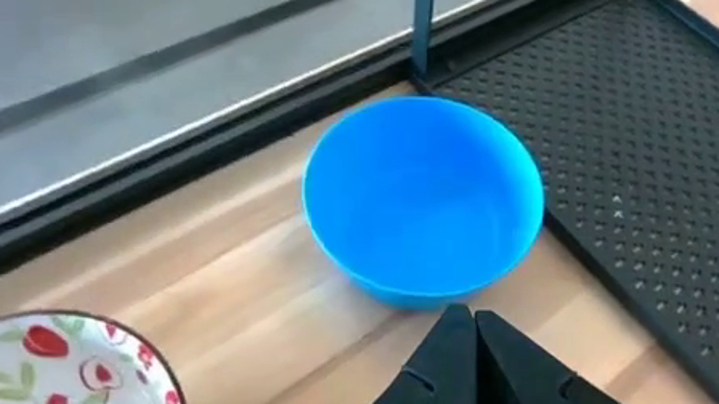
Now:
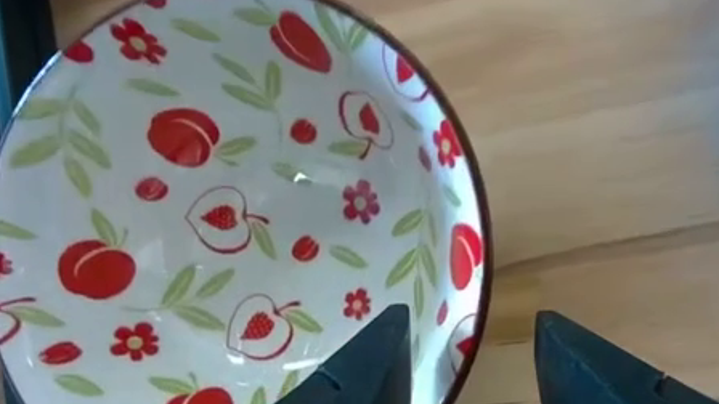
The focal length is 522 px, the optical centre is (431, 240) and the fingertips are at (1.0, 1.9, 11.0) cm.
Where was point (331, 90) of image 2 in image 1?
[72, 365]
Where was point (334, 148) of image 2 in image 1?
out of view
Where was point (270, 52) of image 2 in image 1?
[23, 356]
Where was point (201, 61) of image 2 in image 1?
out of view
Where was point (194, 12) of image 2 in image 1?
out of view
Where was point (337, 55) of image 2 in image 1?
[71, 340]
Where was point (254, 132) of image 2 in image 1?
out of view
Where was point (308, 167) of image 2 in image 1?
out of view
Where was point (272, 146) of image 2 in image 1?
out of view
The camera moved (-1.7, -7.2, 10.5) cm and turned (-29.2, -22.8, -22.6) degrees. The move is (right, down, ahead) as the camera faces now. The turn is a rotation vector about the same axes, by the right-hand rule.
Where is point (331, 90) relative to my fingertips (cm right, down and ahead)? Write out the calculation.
In image 1: (72, 365)
Lens distortion: small
Without the rotation = (72, 365) rotated by (29.2, 22.8, 22.6) degrees = (341, 1)
Shift in y = 1 - 90 = -89 px
Pixels from centre = 1 - 240 = -239 px
Depth = (focal length * move down - pixels from centre * move ahead) / shift = (522 * (-7.2) - (-239) * 10.5) / (-89) = (-3758.4 - (-2509.5)) / (-89) = -1248.9 / (-89) = 14.0 cm
Right of the camera = (x - centre x) * depth / focal length = (331 - 431) * 14.0 / 522 = -2.7 cm
Down from the camera = (y - centre y) * depth / focal length = (90 - 240) * 14.0 / 522 = -4.0 cm
From the fingertips = (right, down, depth) - fingertips = (-2.7, -4.0, 14.0) - (1.0, 1.9, 11.0) = (-3.7, -5.9, 3.0) cm
If I closed now, would that point be between the fingertips? no
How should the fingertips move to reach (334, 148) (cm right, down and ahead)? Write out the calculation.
In image 1: out of view, so can't triangulate
Depth by eye: about 15.0 cm
Right of the camera = (x - centre x) * depth / focal length = (334 - 431) * 15.0 / 522 = -2.8 cm
Down from the camera = (y - centre y) * depth / focal length = (148 - 240) * 15.0 / 522 = -2.6 cm
From the fingertips = (right, down, depth) - fingertips = (-2.8, -2.6, 15.0) - (1.0, 1.9, 11.0) = (-3.8, -4.5, 4.0) cm
If I closed now, would that point be between the fingertips? no
